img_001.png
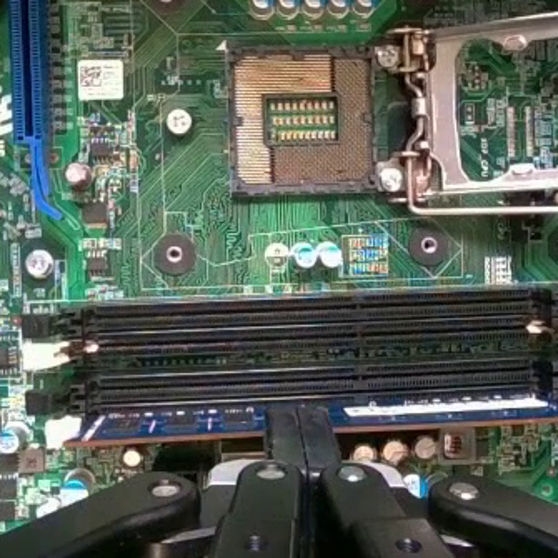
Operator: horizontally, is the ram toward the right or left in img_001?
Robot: right
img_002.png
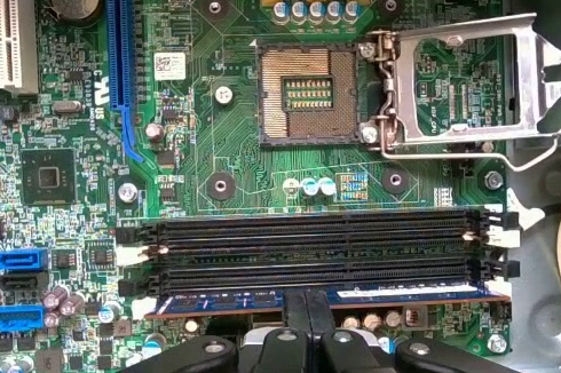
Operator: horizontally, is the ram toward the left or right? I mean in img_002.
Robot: right
